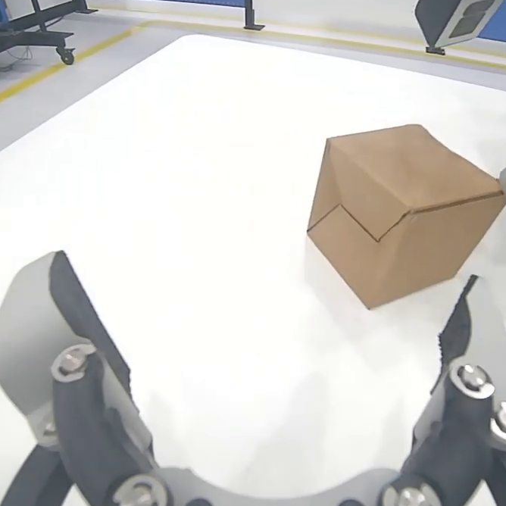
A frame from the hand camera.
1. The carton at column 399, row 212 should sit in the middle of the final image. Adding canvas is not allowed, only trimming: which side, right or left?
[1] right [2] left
[2] left
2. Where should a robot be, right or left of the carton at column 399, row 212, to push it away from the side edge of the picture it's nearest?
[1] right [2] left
[1] right
